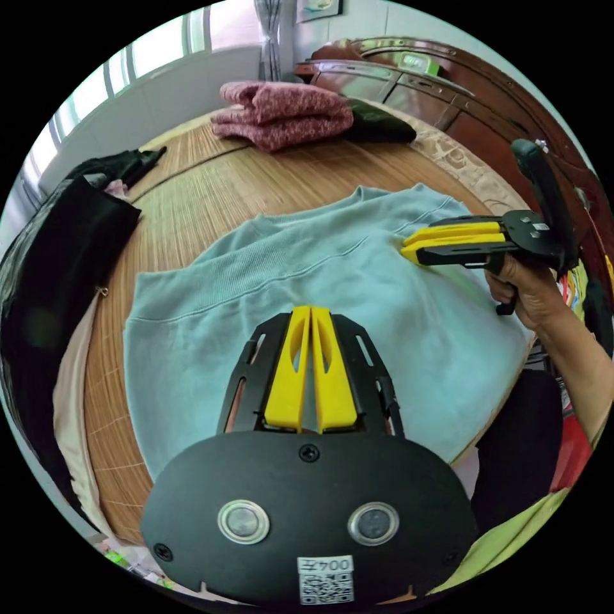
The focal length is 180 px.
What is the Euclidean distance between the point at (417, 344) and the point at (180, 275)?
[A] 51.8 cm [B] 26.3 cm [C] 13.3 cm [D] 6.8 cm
B
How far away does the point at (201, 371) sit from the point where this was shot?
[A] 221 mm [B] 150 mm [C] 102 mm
B
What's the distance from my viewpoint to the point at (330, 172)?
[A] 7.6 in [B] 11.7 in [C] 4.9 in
B
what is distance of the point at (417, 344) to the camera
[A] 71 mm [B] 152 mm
B
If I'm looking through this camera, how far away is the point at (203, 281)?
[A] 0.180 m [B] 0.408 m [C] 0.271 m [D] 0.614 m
A
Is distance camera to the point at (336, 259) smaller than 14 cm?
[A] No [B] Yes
A
